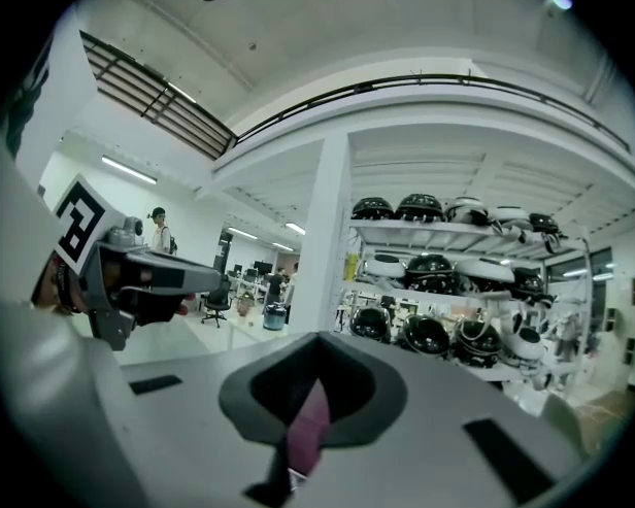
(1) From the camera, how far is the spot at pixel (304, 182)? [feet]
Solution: Estimated at 7.8 feet.
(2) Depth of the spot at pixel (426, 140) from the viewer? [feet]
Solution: Close to 3.1 feet.
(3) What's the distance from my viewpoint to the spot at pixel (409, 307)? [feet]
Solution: About 14.9 feet from the camera.
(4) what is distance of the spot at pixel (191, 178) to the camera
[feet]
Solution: The spot at pixel (191, 178) sits about 7.2 feet away.
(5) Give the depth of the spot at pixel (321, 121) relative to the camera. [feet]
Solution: I'd estimate 4.1 feet.
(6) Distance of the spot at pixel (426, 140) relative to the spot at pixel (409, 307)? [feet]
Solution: It comes to 16.4 feet.
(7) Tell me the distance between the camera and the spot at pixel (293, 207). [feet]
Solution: 11.2 feet from the camera.
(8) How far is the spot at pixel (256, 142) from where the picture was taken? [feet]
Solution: It's roughly 5.4 feet from the lens.
